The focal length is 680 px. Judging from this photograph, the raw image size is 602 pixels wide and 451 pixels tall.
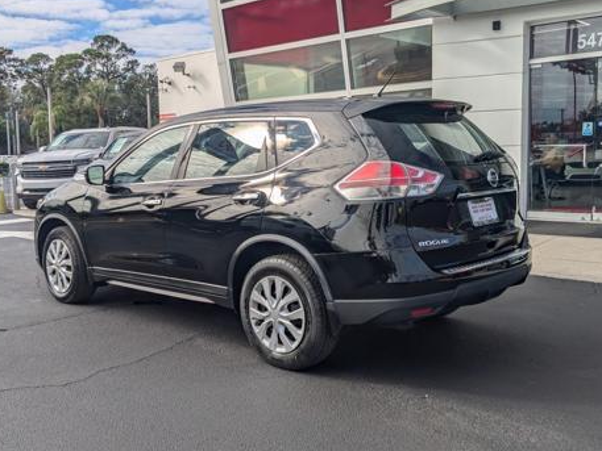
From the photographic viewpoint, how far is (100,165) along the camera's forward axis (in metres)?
5.68

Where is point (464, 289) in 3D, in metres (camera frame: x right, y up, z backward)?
(0.98, -0.39, -4.12)

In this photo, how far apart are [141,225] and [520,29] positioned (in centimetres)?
809

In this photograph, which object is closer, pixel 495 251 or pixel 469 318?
pixel 495 251

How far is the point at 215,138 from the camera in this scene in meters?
4.93

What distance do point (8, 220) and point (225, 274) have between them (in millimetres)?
9777

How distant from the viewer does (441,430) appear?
11.7 feet

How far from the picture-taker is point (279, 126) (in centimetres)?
456

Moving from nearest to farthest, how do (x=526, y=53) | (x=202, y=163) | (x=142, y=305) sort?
1. (x=202, y=163)
2. (x=142, y=305)
3. (x=526, y=53)

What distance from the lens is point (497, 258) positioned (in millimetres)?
4377

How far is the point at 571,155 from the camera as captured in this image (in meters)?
11.0

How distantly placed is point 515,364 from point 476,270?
78 cm

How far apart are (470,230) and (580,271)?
3.66m

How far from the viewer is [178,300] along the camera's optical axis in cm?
634

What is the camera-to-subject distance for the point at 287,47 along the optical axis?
14237mm

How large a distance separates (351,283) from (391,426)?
2.79 feet

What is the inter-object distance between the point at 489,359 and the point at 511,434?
3.75 ft

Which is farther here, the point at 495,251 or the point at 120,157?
the point at 120,157

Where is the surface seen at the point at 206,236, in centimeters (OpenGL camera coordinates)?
(-66, -7, -473)

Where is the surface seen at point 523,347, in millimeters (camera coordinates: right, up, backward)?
(1569, -864, -4866)

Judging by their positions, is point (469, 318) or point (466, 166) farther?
point (469, 318)

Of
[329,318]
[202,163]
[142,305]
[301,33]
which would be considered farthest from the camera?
[301,33]

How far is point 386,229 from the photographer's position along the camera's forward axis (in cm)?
394
